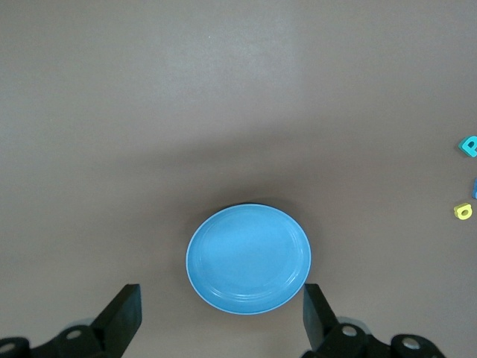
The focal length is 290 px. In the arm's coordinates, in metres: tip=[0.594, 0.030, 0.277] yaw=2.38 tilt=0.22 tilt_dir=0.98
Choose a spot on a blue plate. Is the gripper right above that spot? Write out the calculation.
Blue plate: pixel (249, 256)
Going straight down, the gripper lands at: (226, 166)
Error right in the image ≈ 0.032 m
Error up in the image ≈ -0.152 m
Image right, in the arm's axes = (cos(yaw), sin(yaw)) = (cos(2.38), sin(2.38)) = (-0.724, 0.690)
Image up, in the arm's axes = (-sin(yaw), cos(yaw)) = (-0.690, -0.724)
Move = error right × image right + error up × image up = 0.032 × (-0.724, 0.690) + (-0.152) × (-0.690, -0.724) = (0.082, 0.132) m
New position = tip + move = (0.594, 0.030) + (0.082, 0.132) = (0.676, 0.162) m
Distance to move = √(0.082² + 0.132²) = 0.155 m
Lined up (within 0.02 m)? 0.155 ≥ 0.02, so no
